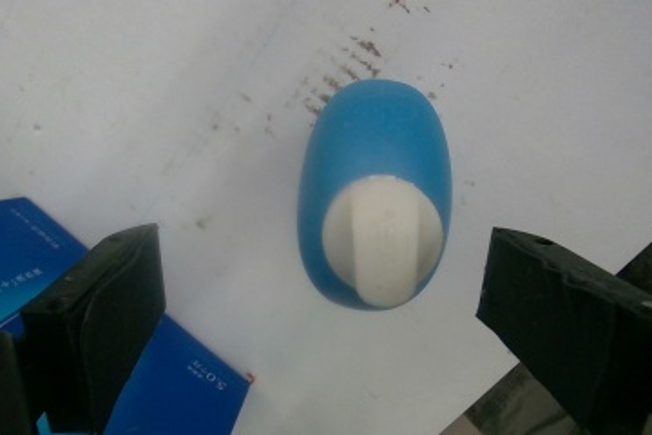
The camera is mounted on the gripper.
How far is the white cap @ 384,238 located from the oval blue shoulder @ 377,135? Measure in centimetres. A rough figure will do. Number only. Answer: 4
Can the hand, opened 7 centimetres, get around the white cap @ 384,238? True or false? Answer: true
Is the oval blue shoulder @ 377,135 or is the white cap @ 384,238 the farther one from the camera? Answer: oval blue shoulder
